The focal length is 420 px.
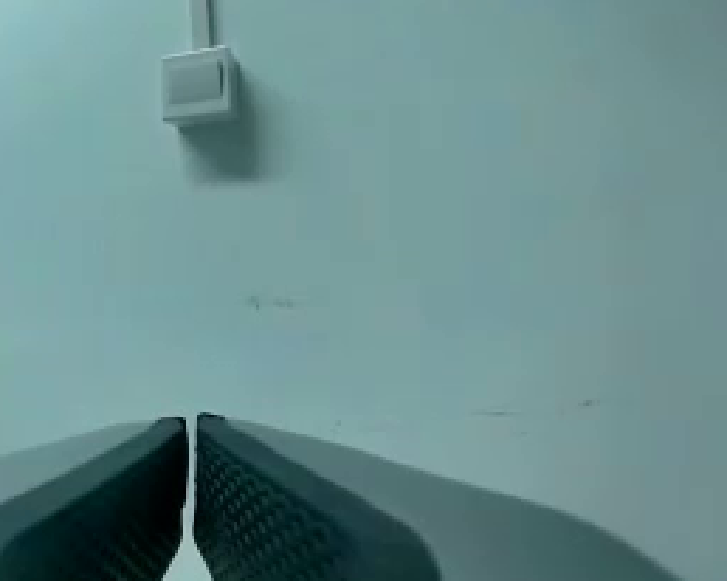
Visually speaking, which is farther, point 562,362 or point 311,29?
point 562,362

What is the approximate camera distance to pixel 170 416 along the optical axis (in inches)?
20.75

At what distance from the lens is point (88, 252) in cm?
49.6

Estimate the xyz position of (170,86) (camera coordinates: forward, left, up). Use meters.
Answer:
(0.425, 0.215, 0.240)

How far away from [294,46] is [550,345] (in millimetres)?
463

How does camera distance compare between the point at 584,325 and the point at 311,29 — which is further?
the point at 584,325

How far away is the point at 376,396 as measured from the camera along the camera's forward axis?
52.7 cm

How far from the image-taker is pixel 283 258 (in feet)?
1.65

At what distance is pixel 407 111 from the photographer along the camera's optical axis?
48.4 centimetres

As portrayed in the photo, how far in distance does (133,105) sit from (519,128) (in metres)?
0.49

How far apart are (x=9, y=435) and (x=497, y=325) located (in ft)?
2.39

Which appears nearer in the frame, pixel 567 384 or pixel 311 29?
pixel 311 29

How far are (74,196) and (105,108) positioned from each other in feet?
0.44

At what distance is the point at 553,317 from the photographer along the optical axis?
520 mm

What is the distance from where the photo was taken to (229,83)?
0.43 metres

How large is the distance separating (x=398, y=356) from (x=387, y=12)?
0.41 m

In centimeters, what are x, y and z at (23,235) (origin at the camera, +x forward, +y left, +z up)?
(49.0, 49.1, 6.4)

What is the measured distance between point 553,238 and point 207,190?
41.1 centimetres

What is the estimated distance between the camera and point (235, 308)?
51.0 cm

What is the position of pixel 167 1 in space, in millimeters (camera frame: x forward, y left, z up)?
(450, 241, 394)

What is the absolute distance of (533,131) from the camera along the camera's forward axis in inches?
19.35
